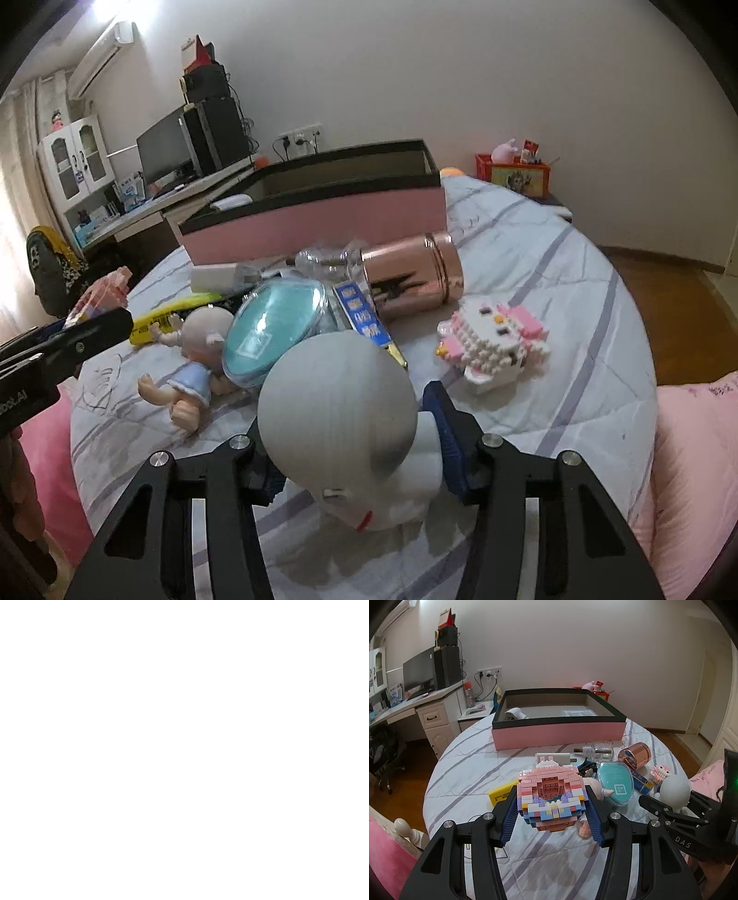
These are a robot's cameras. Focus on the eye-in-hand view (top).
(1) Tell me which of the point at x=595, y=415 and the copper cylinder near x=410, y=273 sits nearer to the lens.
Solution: The point at x=595, y=415.
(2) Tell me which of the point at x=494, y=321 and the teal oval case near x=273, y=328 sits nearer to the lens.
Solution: The point at x=494, y=321.
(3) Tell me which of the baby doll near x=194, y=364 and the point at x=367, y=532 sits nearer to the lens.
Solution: The point at x=367, y=532.
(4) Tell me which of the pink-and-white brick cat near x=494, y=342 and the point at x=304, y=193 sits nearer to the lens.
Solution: The pink-and-white brick cat near x=494, y=342.
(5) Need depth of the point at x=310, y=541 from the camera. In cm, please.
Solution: Approximately 8.0 cm.
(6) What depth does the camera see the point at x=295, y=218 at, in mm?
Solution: Approximately 239 mm.
